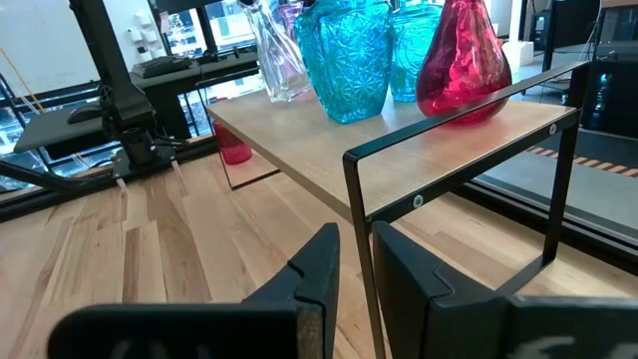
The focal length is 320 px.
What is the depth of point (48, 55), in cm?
253.5
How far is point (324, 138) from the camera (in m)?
0.276
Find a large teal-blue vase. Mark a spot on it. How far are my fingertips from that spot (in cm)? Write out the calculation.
Where the fingertips would meet: at (357, 235), depth ≈ 10.9 cm
Large teal-blue vase: at (344, 28), depth ≈ 25.5 cm
Forward = object depth - fingertip depth = 25.5 - 10.9 = 14.6 cm
Right of the fingertips ≈ 0.4 cm
Down from the fingertips ≈ -13.8 cm
Total distance = √(forward² + right² + down²) = √(14.6² + 0.4² + (-13.8)²) = 20.1 cm
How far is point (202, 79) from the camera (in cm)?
105.4
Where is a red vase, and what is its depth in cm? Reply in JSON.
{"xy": [466, 73], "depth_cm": 22.7}
